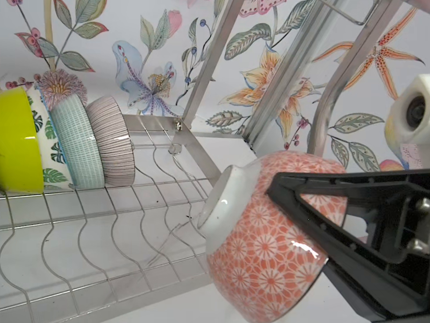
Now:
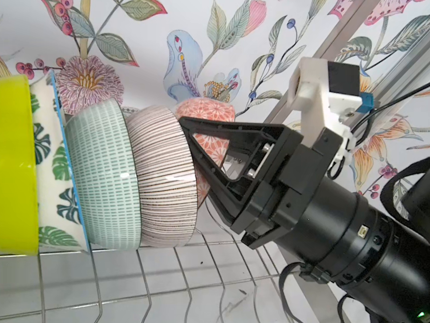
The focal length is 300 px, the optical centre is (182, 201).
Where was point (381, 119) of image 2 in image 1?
[293, 83]
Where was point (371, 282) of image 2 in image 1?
moved
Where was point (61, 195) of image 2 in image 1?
[52, 147]
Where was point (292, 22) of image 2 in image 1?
[203, 22]
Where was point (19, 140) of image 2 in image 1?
[25, 122]
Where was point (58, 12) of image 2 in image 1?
[30, 42]
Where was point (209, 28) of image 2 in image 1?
[142, 35]
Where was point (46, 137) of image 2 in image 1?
[39, 117]
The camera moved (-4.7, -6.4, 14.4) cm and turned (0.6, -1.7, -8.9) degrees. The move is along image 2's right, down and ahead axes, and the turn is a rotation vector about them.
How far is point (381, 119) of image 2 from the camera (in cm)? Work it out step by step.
In image 1: (293, 83)
Lens distortion: small, but non-square pixels can throw off triangulation
Estimated depth ~ 53.9 cm
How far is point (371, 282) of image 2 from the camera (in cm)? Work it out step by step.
In image 1: it moved, so can't triangulate
Estimated depth ~ 18.7 cm
